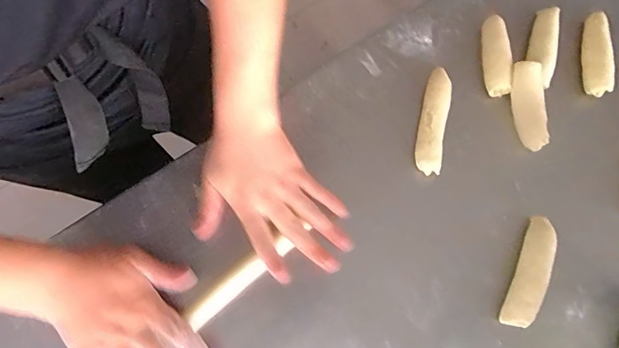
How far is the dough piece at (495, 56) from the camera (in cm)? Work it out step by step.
Endpoints: (493, 14), (499, 97)
Actual span: about 10.5 cm
Span in pixels = sqrt((499 - 493)^2 + (97 - 14)^2) = 83 px
Focal length: about 410 px
Distance = focal length * actual span / span in pixels = 410 * 10.5 / 83 = 51.9 cm
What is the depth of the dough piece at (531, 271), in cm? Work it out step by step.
Endpoints: (547, 218), (513, 326)
Actual span: about 12.2 cm
Span in pixels = sqrt((547 - 513)^2 + (326 - 218)^2) = 113 px
Distance = focal length * actual span / span in pixels = 410 * 12.2 / 113 = 44.3 cm
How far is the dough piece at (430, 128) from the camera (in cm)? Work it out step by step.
Endpoints: (441, 66), (425, 175)
Actual span: about 13.4 cm
Span in pixels = sqrt((441 - 425)^2 + (175 - 66)^2) = 110 px
Distance = focal length * actual span / span in pixels = 410 * 13.4 / 110 = 49.9 cm
